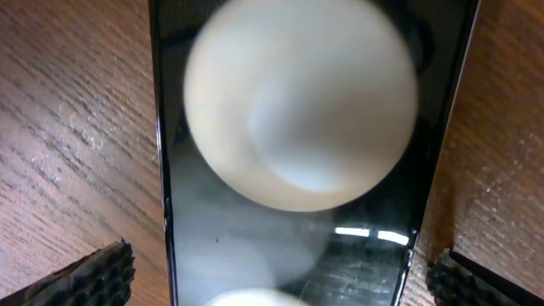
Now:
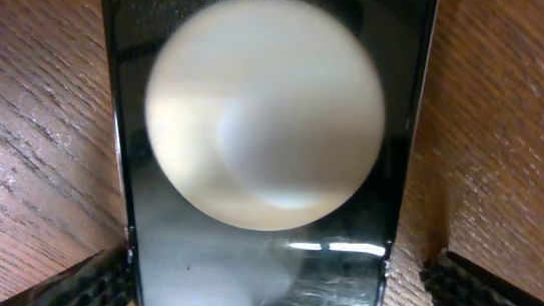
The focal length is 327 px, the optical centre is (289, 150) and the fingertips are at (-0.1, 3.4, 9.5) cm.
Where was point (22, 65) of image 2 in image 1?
[60, 79]
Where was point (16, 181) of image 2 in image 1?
[61, 179]
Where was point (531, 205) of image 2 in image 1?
out of view
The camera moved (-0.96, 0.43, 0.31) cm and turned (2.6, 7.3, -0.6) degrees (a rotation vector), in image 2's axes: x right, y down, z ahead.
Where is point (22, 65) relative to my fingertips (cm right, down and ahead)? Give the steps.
In image 1: (60, 79)
Lens distortion: small
Without the rotation = (60, 79) rotated by (-2.6, -7.3, 0.6) degrees = (-5, 85)
Shift in x = -5 - 22 = -27 px
Pixels from centre = -5 - 289 = -294 px
Depth = (focal length * move right - pixels from centre * move ahead) / shift = (327 * (-0.96) - (-294) * 0.31) / (-27) = (-313.92 - (-91.14)) / (-27) = -222.78 / (-27) = 8.3 cm
Right of the camera = (x - centre x) * depth / focal length = (22 - 289) * 8.3 / 327 = -6.8 cm
Down from the camera = (y - centre y) * depth / focal length = (65 - 150) * 8.3 / 327 = -2.2 cm
Offset = (right, down, depth) - fingertips = (-6.8, -2.2, 8.3) - (-0.1, 3.4, 9.5) = (-6.7, -5.6, -1.2) cm
Would the fingertips close on that exact spot? no
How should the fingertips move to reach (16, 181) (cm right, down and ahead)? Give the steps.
In image 1: (61, 179)
Lens distortion: small
Without the rotation = (61, 179) rotated by (-2.6, -7.3, 0.6) degrees = (-9, 195)
Shift in x = -9 - 16 = -25 px
Pixels from centre = -9 - 289 = -298 px
Depth = (focal length * move right - pixels from centre * move ahead) / shift = (327 * (-0.96) - (-298) * 0.31) / (-25) = (-313.92 - (-92.38)) / (-25) = -221.54 / (-25) = 8.9 cm
Right of the camera = (x - centre x) * depth / focal length = (16 - 289) * 8.9 / 327 = -7.4 cm
Down from the camera = (y - centre y) * depth / focal length = (181 - 150) * 8.9 / 327 = 0.8 cm
Offset = (right, down, depth) - fingertips = (-7.4, 0.8, 8.9) - (-0.1, 3.4, 9.5) = (-7.3, -2.6, -0.6) cm
Would the fingertips close on that exact spot? no
